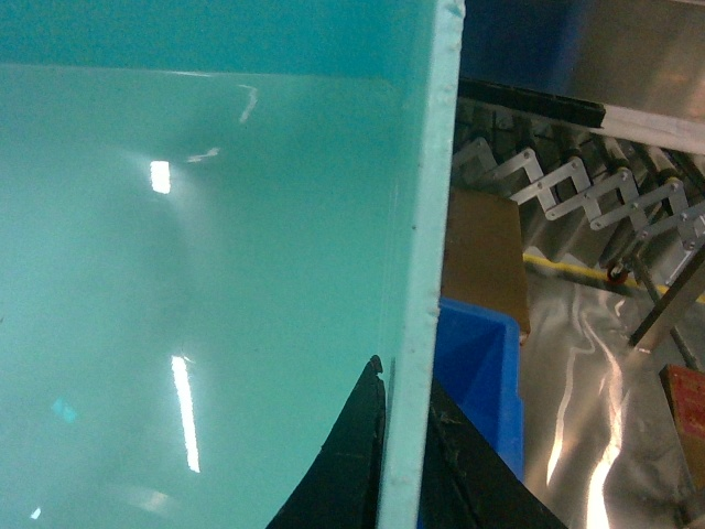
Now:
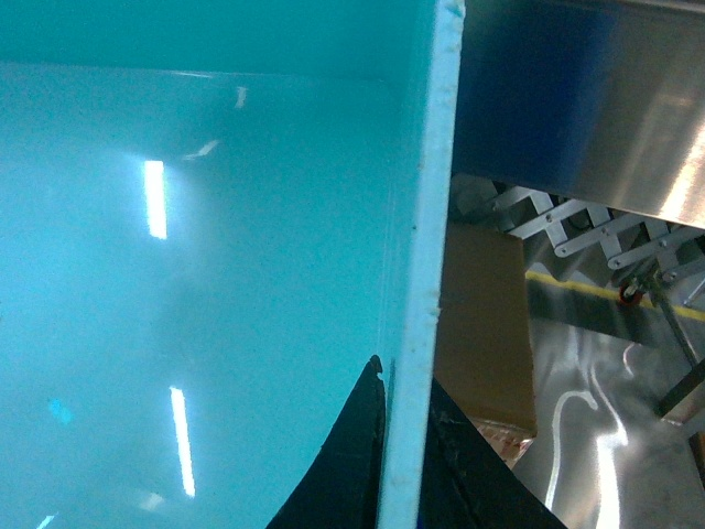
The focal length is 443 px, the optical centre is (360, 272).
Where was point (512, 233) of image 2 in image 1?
[509, 198]
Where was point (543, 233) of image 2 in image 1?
[535, 200]
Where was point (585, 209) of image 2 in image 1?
[570, 178]
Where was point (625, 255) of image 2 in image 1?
[604, 216]
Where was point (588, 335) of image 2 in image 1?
[579, 290]
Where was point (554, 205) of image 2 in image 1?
[544, 174]
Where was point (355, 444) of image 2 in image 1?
on the gripper
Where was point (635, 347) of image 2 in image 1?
[615, 297]
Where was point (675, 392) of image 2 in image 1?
[646, 326]
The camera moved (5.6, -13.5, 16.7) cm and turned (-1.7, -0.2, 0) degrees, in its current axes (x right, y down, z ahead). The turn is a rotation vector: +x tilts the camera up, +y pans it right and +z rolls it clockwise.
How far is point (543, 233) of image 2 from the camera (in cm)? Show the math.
In image 1: (535, 200)
Lens distortion: small
Without the rotation = (535, 200) rotated by (1.7, 0.2, 0) degrees = (538, 186)
Disparity in y = 186 - 233 = -47 px
Pixels from centre = 186 - 272 = -86 px
Depth = (focal length * move down - pixels from centre * move ahead) / disparity = (443 * (-13.5) - (-86) * 16.7) / (-47) = (-5980.5 - (-1436.2)) / (-47) = -4544.3 / (-47) = 96.7 cm
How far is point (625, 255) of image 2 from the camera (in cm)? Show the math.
In image 1: (604, 216)
Lens distortion: small
Without the rotation = (604, 216) rotated by (1.7, 0.2, 0) degrees = (607, 202)
Disparity in y = 202 - 255 = -53 px
Pixels from centre = 202 - 272 = -70 px
Depth = (focal length * move down - pixels from centre * move ahead) / disparity = (443 * (-13.5) - (-70) * 16.7) / (-53) = (-5980.5 - (-1169)) / (-53) = -4811.5 / (-53) = 90.8 cm
